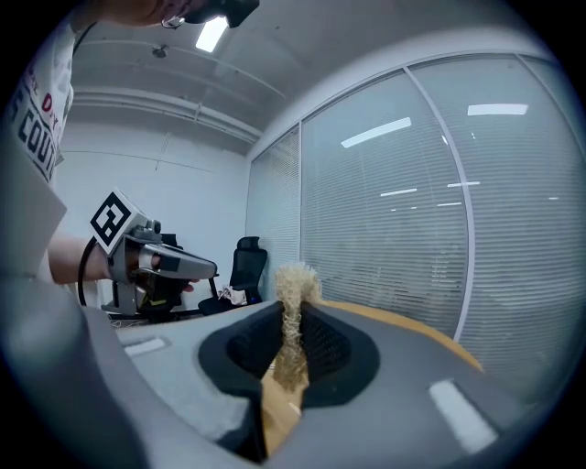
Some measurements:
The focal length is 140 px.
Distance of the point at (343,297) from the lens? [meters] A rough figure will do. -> 0.85 m.
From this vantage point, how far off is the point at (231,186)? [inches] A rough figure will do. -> 77 in.
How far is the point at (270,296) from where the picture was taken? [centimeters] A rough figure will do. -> 145 cm.
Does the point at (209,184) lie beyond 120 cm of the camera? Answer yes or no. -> Yes.
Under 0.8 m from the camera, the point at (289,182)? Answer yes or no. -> No.
